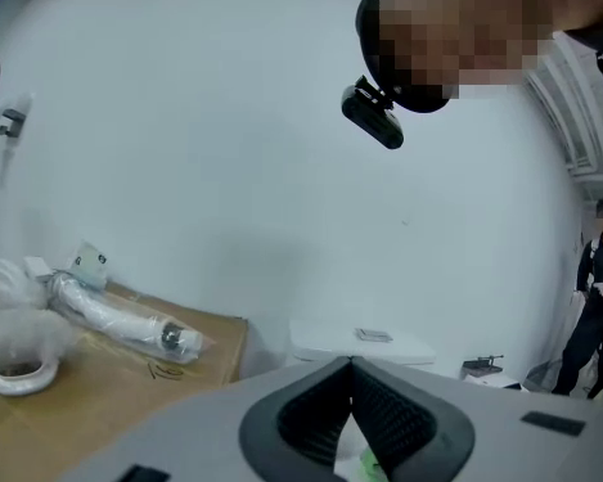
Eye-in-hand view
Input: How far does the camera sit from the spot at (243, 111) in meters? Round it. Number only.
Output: 0.50
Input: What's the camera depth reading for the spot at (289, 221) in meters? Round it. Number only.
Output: 0.51
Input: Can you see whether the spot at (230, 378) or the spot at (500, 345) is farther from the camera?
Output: spot at (500, 345)
